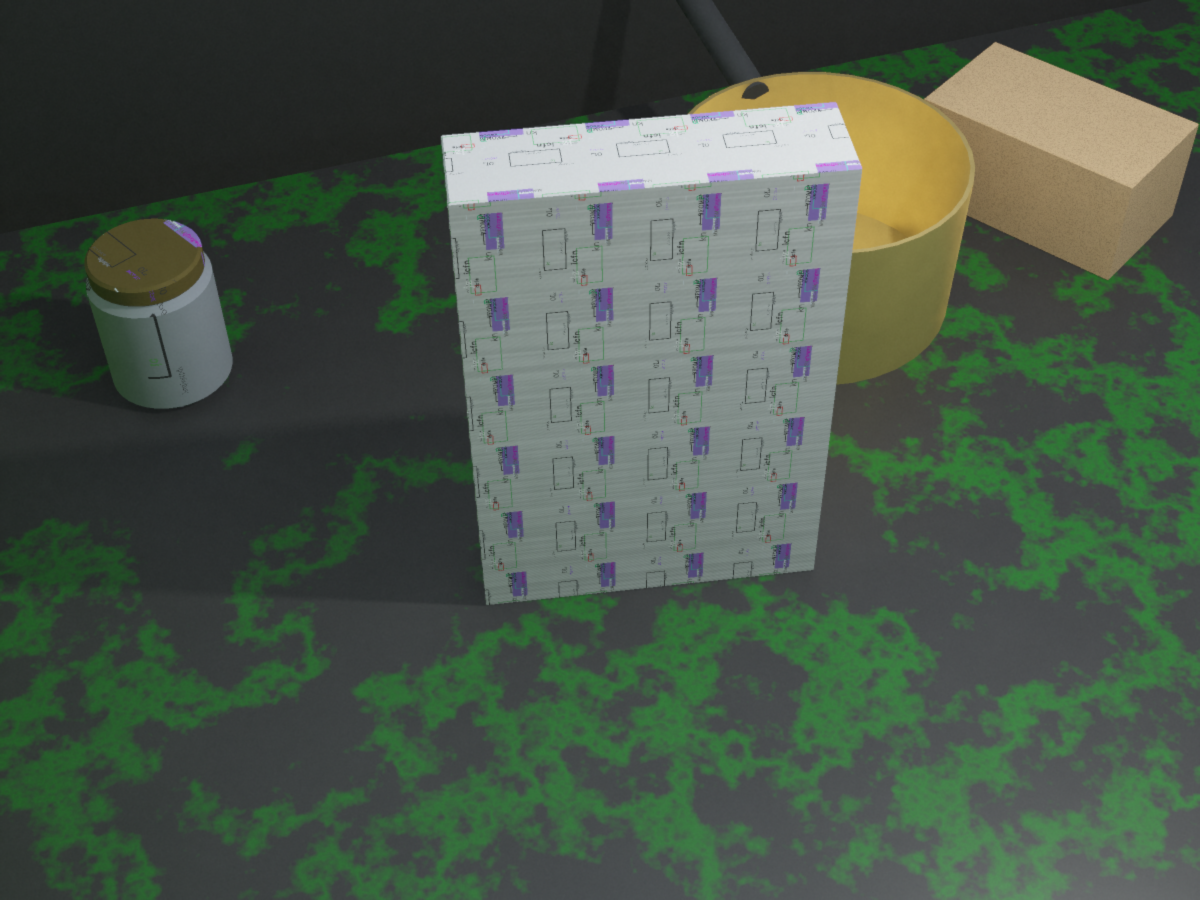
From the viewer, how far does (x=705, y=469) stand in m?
0.939

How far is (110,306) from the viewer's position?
1058 millimetres

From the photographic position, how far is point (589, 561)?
3.224 ft

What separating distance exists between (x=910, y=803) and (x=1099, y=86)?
587 mm

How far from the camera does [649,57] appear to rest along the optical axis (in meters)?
1.392

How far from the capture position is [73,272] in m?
1.219

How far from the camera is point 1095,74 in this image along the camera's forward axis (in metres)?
1.379

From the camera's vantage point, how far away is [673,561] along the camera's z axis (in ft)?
3.256

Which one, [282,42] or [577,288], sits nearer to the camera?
[577,288]

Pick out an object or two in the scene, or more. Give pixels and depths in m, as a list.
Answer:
- box (650,343): 0.866 m

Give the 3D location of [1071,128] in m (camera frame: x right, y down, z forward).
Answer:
(0.331, -0.226, 1.188)

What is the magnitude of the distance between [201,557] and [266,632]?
0.246 feet

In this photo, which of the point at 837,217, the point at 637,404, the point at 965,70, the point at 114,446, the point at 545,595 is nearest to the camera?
the point at 837,217

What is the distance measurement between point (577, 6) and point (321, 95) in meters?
0.213

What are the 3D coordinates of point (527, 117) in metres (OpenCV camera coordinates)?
(-0.060, -0.274, 1.394)

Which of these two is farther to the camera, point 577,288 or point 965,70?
point 965,70

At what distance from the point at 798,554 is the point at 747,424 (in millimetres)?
120

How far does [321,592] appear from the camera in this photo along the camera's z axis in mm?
1008
